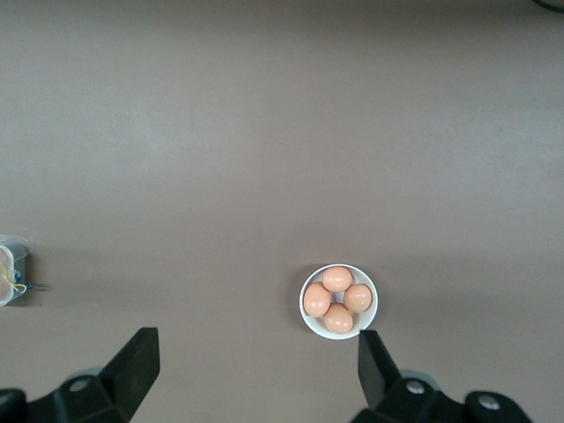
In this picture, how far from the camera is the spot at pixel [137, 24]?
It's 53.1 cm away.
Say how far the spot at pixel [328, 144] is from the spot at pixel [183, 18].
The distance is about 30.1 cm.
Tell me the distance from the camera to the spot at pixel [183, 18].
Roughly 52.9 cm.
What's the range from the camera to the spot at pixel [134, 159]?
It's about 55.2 cm away.
